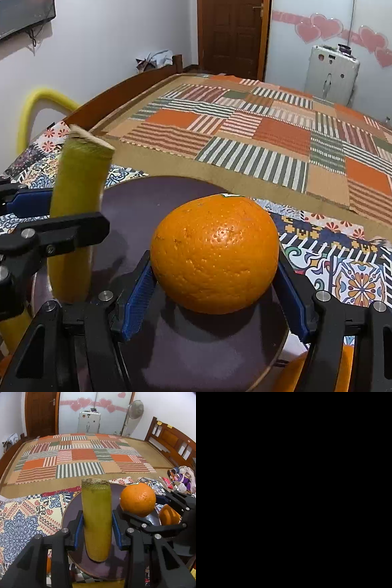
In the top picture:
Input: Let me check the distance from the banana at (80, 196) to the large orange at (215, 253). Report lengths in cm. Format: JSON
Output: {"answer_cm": 7.6}
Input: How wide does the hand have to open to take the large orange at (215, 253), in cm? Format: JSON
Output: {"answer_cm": 6.0}
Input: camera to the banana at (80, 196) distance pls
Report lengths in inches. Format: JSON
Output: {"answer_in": 3.7}
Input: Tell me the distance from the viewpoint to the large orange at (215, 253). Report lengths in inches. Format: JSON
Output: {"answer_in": 3.2}
